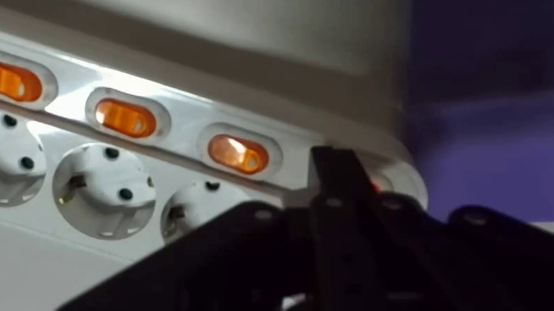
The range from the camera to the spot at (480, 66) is 7.8 in.
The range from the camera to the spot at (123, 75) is 6.5 in.
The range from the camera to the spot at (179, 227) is 7.7 in.
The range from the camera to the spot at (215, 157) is 7.0 in.
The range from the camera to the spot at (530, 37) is 7.7 in.
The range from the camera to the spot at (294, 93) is 8.1 in.
